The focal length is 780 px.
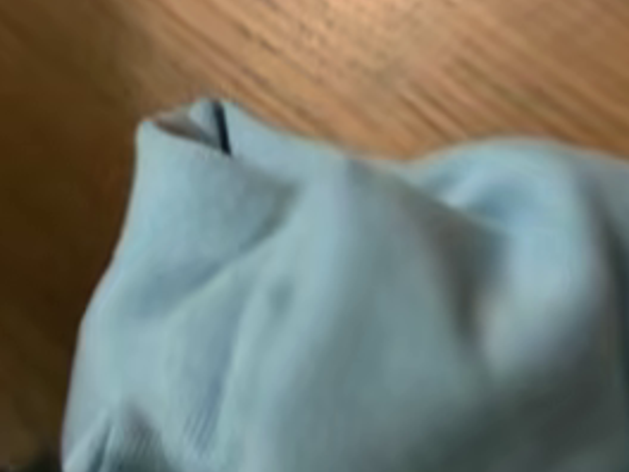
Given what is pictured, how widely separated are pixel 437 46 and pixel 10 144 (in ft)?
0.298

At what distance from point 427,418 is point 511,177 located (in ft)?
0.106

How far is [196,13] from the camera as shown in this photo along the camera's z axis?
14.2cm

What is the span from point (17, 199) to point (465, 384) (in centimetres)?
11.0

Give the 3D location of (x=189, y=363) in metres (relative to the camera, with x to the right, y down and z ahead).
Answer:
(-0.016, 0.016, 0.102)

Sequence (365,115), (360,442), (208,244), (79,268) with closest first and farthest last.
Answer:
(360,442), (208,244), (365,115), (79,268)

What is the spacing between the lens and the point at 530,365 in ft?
0.289

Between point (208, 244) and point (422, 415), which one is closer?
point (422, 415)

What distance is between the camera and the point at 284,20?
0.135 m

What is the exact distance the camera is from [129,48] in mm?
148

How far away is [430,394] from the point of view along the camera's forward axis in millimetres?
87

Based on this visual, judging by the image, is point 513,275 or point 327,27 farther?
point 327,27

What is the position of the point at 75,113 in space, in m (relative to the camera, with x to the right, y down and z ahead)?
(-0.046, -0.024, 0.155)

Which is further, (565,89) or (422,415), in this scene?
(565,89)

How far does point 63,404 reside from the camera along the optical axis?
16.1 centimetres

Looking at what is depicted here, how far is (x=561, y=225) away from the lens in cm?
9.2

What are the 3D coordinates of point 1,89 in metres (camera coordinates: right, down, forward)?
(-0.063, -0.030, 0.162)

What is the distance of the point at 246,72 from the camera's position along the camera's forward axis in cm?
13.9

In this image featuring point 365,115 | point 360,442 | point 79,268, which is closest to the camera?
point 360,442

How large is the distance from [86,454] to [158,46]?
76 mm

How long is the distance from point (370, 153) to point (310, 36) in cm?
2.3

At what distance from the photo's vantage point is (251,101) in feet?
0.455
